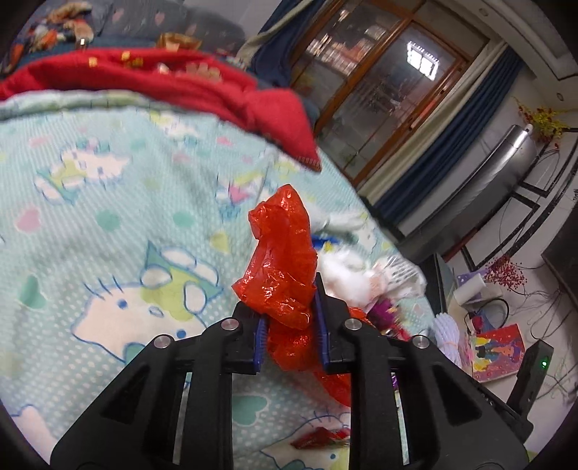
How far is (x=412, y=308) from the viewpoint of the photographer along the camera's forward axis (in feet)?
1.05

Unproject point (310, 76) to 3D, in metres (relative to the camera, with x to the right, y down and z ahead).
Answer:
(0.266, -1.831, 2.188)

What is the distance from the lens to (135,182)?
181 millimetres

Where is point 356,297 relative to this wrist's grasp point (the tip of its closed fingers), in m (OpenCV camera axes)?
(0.057, 0.022, 0.044)

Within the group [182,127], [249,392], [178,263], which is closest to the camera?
[249,392]

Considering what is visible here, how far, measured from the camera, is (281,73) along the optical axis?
2.00 metres

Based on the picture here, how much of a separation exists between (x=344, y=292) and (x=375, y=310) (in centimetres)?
5.8

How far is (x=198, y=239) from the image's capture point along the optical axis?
186 mm

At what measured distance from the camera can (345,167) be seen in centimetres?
244.7

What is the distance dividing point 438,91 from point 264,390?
264.3 cm

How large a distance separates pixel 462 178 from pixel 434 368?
2345mm

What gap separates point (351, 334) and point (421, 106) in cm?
252.4

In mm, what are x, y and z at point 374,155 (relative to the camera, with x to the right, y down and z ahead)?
(923, -798, 2165)

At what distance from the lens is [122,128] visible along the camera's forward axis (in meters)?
0.21

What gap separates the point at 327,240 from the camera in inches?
10.13

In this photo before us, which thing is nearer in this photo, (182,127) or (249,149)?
(182,127)

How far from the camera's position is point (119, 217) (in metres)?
0.15

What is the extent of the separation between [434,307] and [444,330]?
80.4 cm

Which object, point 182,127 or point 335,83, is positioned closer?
point 182,127

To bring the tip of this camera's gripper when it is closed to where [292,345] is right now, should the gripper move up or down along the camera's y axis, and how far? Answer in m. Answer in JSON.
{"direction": "down", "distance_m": 0.020}

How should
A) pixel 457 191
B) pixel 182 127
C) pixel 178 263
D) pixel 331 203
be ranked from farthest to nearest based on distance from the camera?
1. pixel 457 191
2. pixel 331 203
3. pixel 182 127
4. pixel 178 263

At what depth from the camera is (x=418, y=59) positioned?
5.124 ft

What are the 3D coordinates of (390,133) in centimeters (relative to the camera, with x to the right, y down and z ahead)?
(110.3, -104.2, 206.2)

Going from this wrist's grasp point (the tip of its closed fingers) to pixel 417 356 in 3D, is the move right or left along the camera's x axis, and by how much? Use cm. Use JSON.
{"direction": "right", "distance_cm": 4.3}

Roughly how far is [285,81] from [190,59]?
81.33 inches

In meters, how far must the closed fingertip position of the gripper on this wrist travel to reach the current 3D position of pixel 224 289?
0.06

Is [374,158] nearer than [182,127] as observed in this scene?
No
